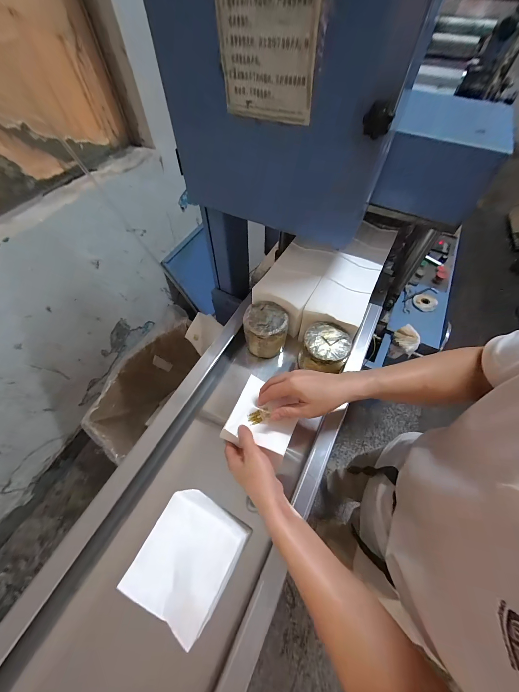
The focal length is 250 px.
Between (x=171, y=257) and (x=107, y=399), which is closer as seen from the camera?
(x=107, y=399)

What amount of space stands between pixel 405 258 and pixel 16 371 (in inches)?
52.60

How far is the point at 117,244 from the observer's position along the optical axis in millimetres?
1076

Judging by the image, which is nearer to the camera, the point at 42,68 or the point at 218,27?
the point at 218,27

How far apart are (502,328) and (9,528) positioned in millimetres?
3371

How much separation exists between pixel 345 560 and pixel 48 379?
1.21 metres

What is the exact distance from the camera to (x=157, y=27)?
0.38 meters

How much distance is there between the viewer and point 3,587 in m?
1.06

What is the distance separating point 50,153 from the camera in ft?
2.76

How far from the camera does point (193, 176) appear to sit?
1.829ft

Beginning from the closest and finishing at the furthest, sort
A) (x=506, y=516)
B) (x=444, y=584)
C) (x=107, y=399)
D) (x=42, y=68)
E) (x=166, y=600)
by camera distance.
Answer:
(x=506, y=516), (x=444, y=584), (x=166, y=600), (x=107, y=399), (x=42, y=68)

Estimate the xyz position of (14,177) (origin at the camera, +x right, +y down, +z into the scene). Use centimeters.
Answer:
(-77.6, -53.3, 78.7)

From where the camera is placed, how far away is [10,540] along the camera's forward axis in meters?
1.11

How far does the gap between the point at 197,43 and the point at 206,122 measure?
100 millimetres

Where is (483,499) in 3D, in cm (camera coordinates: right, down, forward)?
(22.3, 15.3, 24.8)

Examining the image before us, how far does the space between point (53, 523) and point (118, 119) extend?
1818 millimetres

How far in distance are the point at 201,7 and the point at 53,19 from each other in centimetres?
86.5

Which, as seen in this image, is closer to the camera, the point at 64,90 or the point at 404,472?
the point at 404,472

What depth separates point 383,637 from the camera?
0.855 ft

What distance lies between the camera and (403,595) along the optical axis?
317mm

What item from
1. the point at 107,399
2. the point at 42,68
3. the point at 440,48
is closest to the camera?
the point at 107,399

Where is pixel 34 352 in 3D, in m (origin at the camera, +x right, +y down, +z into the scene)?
(-0.846, 0.024, 0.936)

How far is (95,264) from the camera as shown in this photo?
103.0 cm
